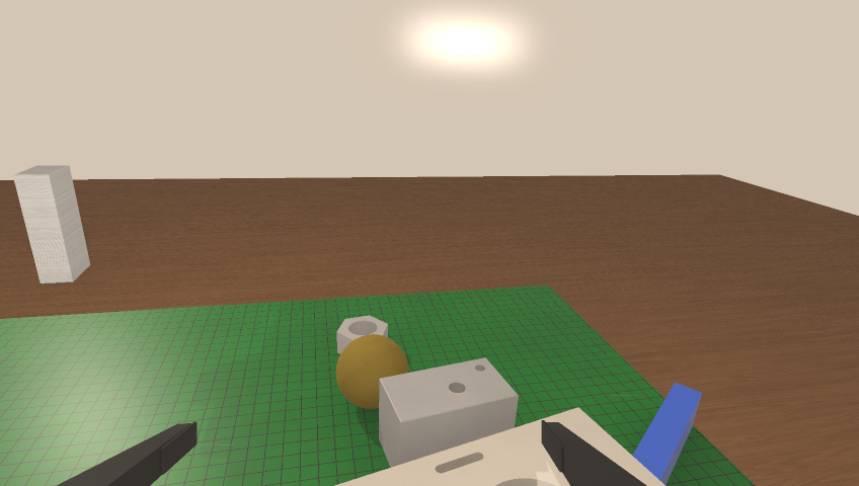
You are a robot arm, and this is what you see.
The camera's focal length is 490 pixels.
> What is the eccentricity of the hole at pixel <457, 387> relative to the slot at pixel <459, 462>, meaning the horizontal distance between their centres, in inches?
2.4 inches.
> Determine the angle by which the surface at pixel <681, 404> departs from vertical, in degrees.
90 deg.
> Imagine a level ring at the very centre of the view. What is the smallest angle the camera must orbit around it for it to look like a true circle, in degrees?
70 deg.
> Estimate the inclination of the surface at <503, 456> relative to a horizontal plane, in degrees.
0 deg.
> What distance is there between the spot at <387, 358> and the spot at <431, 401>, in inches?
1.8 inches.
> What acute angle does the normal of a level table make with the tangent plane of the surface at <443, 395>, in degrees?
90 deg.
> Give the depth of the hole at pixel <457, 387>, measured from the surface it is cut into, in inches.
0.2 inches.
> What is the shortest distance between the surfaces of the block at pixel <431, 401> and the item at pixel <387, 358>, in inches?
0.4 inches.
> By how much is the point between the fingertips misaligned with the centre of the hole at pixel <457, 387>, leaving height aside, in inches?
4.3 inches.
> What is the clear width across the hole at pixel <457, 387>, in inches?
0.3 inches.
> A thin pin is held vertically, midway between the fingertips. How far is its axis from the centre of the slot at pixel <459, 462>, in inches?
2.1 inches.
